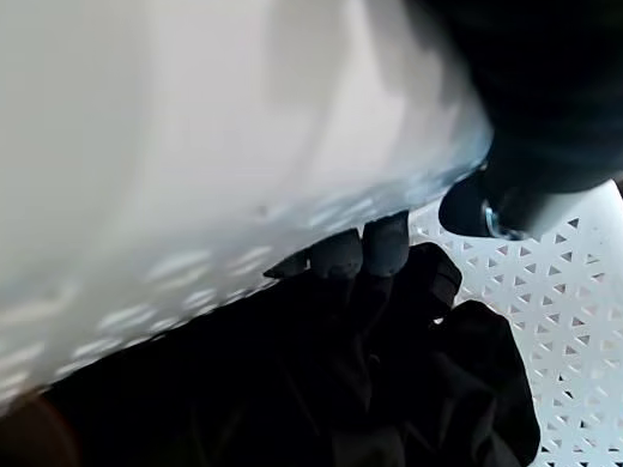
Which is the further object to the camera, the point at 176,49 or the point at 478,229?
the point at 478,229

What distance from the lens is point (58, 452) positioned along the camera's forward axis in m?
0.088

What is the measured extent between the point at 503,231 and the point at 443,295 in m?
0.101

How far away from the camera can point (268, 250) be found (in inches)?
3.20

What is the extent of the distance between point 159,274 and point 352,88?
0.141ft

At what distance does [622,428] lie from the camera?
0.629ft

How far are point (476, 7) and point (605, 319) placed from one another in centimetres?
19.9

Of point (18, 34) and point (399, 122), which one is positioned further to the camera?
point (399, 122)

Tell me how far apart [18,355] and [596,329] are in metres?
0.234

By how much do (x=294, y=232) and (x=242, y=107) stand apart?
1.28 inches

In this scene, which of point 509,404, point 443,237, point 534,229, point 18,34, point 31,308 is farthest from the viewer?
point 443,237

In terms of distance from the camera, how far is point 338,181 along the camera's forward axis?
0.209ft

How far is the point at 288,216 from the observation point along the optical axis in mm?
67

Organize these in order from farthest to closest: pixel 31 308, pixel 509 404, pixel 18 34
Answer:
pixel 509 404 > pixel 31 308 > pixel 18 34

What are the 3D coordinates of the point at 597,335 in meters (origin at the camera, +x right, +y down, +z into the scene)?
(0.147, 0.053, 0.189)

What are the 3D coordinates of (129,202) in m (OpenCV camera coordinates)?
(-0.022, -0.004, 0.047)

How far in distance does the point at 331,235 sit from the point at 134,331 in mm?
51

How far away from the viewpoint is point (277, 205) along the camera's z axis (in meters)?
0.061

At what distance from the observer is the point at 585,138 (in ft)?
0.174

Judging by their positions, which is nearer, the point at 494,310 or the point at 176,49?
the point at 176,49

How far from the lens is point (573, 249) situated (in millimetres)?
185

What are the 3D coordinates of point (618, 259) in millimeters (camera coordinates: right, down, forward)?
(144, 12, 172)

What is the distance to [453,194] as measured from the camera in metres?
0.103
